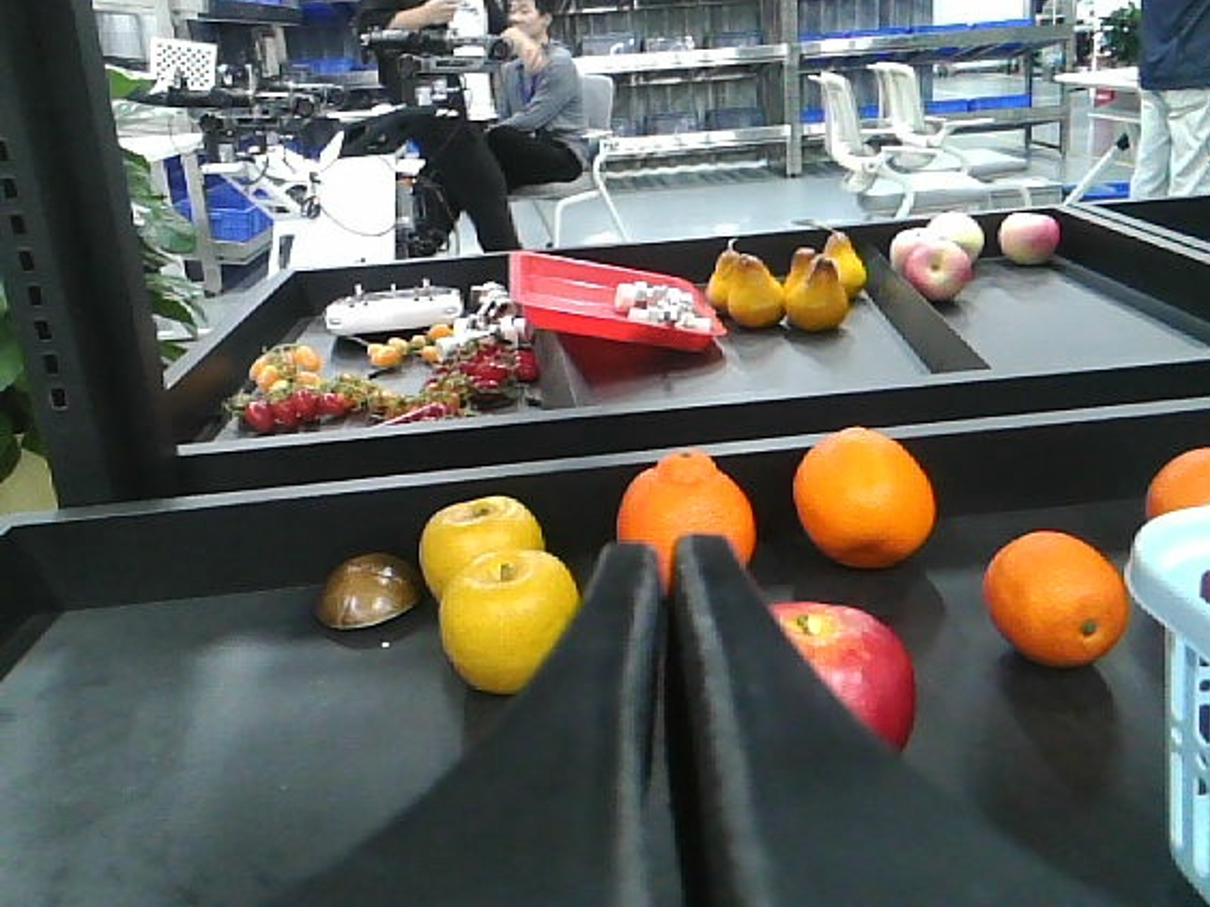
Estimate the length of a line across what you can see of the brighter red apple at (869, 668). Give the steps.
Physical span ≈ 7.4 cm
Endpoints: (808, 602), (914, 717)
Span in the image = √((914 - 808)² + (717 - 602)²) = 156 px
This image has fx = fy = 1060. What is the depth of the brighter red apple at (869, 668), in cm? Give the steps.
Distance = focal length · physical span / span in the image = 1060 · 7.4 / 156 = 50.3 cm
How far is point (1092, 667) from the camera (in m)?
0.619
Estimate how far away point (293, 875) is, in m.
0.501
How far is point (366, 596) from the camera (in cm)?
70.8
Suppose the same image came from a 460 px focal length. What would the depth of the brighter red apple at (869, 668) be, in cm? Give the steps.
Distance = focal length · physical span / span in the image = 460 · 7.4 / 156 = 21.8 cm
